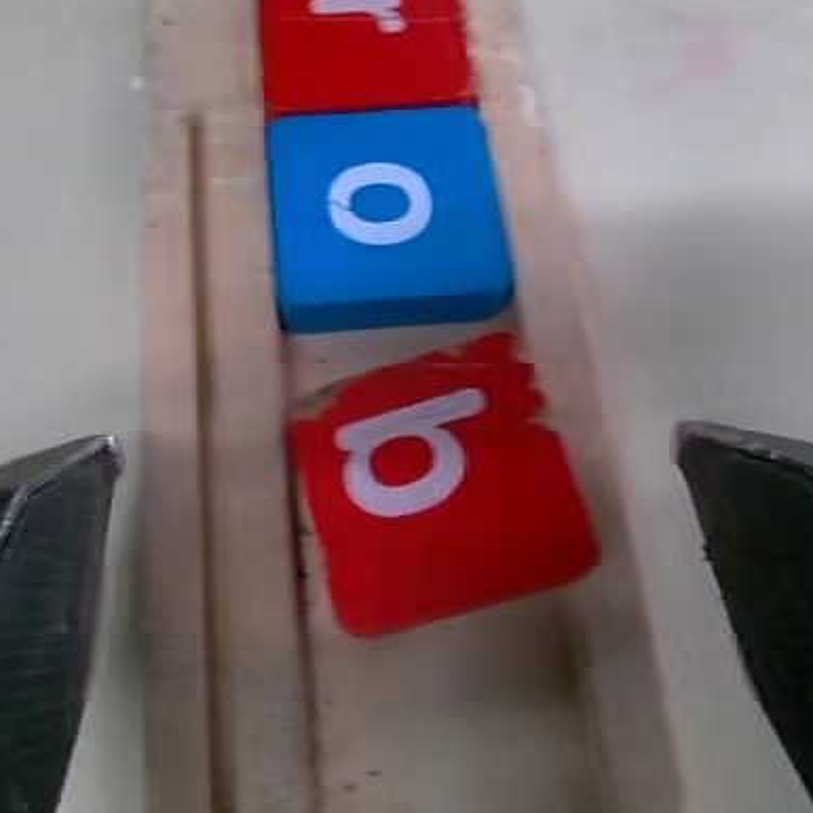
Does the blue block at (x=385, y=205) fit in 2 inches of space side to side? yes
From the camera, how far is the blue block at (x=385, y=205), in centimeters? 12.3 centimeters
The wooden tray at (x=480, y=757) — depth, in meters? 0.103 meters
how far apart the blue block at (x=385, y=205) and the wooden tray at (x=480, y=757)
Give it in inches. 3.0 inches
